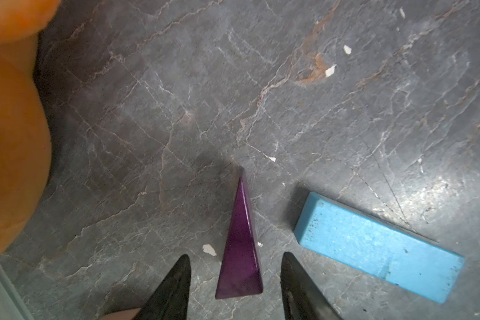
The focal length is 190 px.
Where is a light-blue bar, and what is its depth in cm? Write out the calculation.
Position in the image: (335, 231)
Endpoints: (367, 272), (388, 224)
Size in the image = sqrt((388 - 367)^2 + (272 - 224)^2) = 52 px
True size ≈ 2.8 cm
Depth = focal length * true size / size in the image = 190 * 2.8 / 52 = 10.2 cm
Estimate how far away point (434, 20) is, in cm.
10.4
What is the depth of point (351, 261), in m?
0.106
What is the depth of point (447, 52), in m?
0.105
